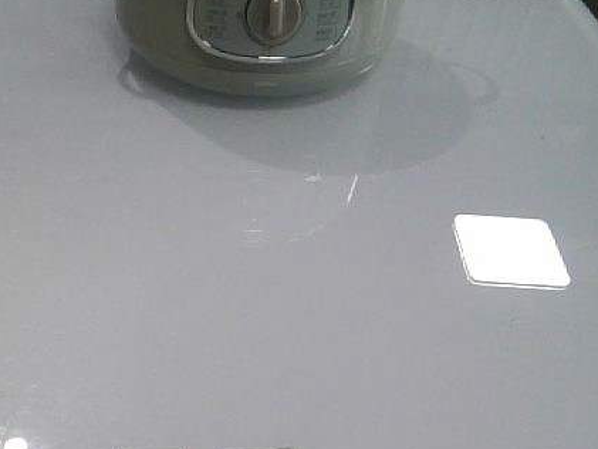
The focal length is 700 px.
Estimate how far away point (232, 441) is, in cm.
35.2
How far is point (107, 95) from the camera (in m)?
0.588
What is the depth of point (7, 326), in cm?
40.5
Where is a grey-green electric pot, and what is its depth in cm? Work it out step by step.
Pixel: (235, 41)
Edges: (132, 43), (388, 43)
Span in pixels = 388 - 132 = 256 px
Actual span ≈ 20.7 cm
Depth = focal length · actual span / span in pixels = 700 · 20.7 / 256 = 56.6 cm
